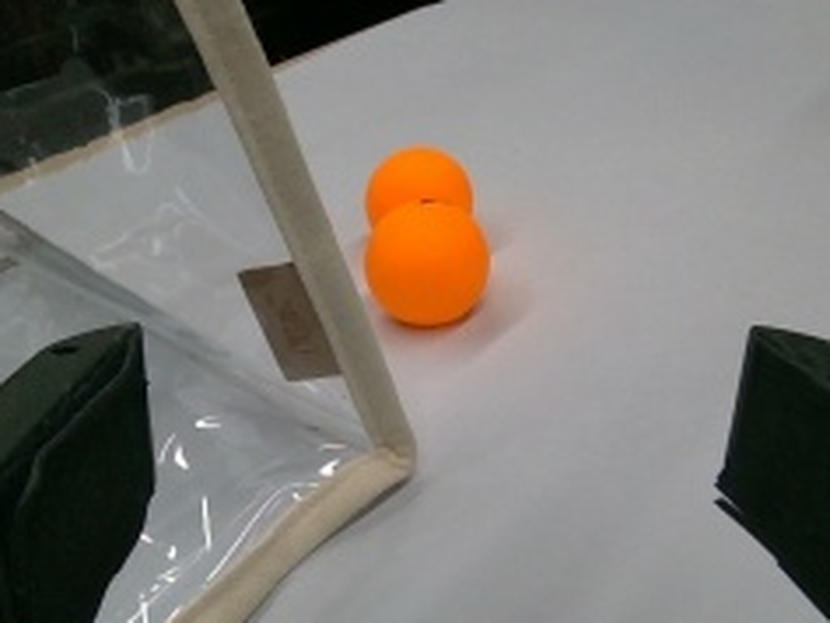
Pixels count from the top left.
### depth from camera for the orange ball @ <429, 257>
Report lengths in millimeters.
Approx. 233 millimeters

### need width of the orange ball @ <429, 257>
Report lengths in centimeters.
Approx. 3.9 centimeters

